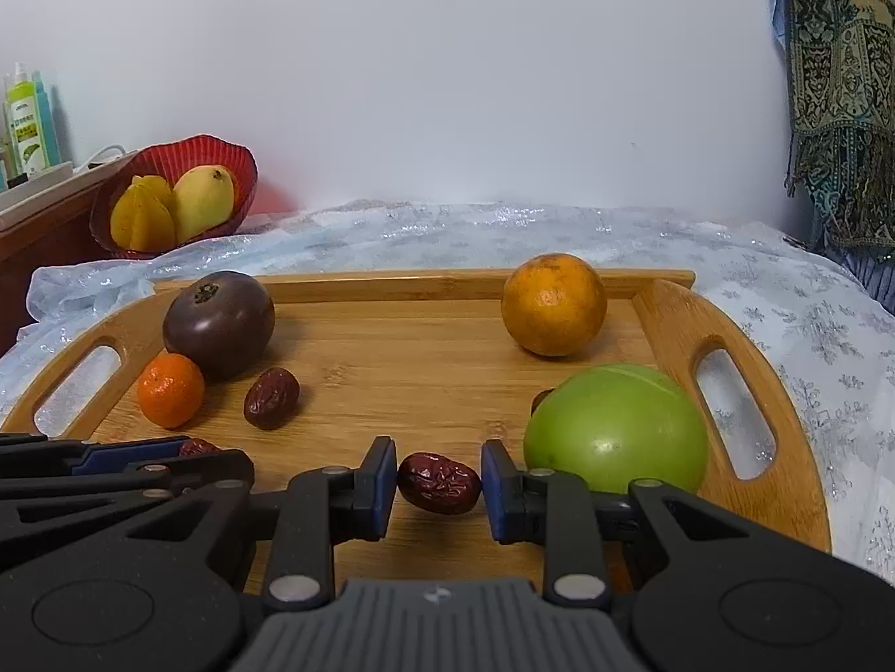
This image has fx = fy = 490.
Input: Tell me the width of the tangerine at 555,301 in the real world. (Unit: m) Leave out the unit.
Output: 0.051
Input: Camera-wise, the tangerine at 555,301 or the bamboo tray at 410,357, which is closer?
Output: tangerine
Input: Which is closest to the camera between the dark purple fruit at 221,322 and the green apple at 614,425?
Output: green apple
